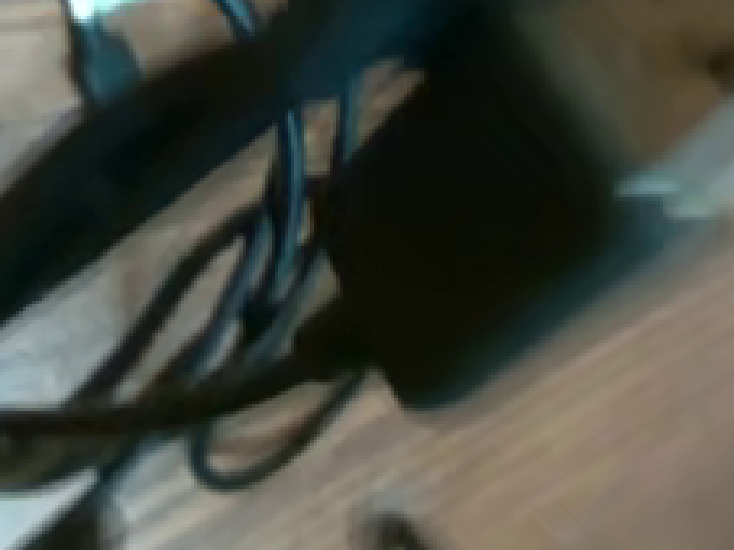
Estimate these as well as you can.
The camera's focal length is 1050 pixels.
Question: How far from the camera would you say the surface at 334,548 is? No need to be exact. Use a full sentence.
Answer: The camera sees the surface at 334,548 at a depth of 31 cm.

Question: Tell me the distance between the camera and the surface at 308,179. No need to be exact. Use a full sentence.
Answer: The estimated depth of the surface at 308,179 from the camera is 24 cm.

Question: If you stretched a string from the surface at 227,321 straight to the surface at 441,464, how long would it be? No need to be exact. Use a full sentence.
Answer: The surface at 441,464 lies at a distance from the surface at 227,321 of about 10 cm.

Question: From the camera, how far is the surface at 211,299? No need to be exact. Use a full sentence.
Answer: The depth of the surface at 211,299 is 25 cm.

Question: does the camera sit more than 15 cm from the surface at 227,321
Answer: yep

